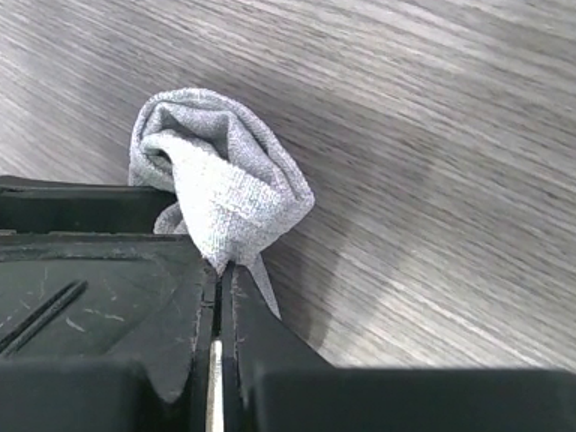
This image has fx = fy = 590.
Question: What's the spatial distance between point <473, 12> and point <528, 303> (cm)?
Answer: 7.4 cm.

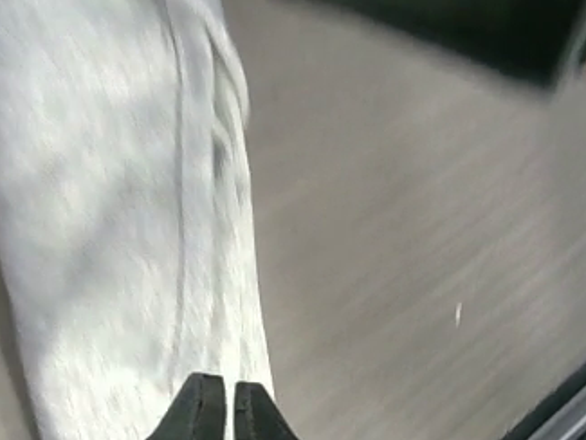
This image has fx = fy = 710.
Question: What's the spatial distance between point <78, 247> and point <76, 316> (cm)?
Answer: 2.1 cm.

